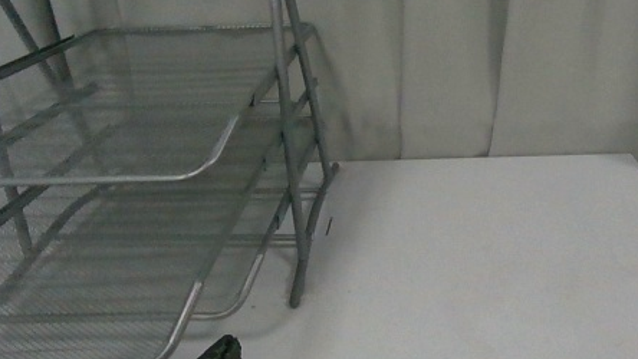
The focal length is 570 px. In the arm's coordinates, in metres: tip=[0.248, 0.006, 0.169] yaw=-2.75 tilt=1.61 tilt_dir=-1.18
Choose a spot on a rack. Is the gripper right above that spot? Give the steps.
Rack: pixel (288, 147)
Where the gripper would land: below the picture
Gap right in the picture ~ -0.116 m
Gap up in the picture ~ 0.392 m
Picture right, in the arm's axes = (cos(yaw), sin(yaw)) = (cos(-2.75), sin(-2.75)) = (-0.924, -0.382)
Picture up, in the arm's axes = (-sin(yaw), cos(yaw)) = (0.382, -0.924)
Move = gap right * picture right + gap up * picture up = -0.116 * (-0.924, -0.382) + 0.392 * (0.382, -0.924) = (0.257, -0.318) m
New position = tip + move = (0.248, 0.006) + (0.257, -0.318) = (0.505, -0.312) m
Distance to move = sqrt(0.257**2 + (-0.318)**2) = 0.409 m
Lined up (within 0.02 m)? 0.409 >= 0.02, so no
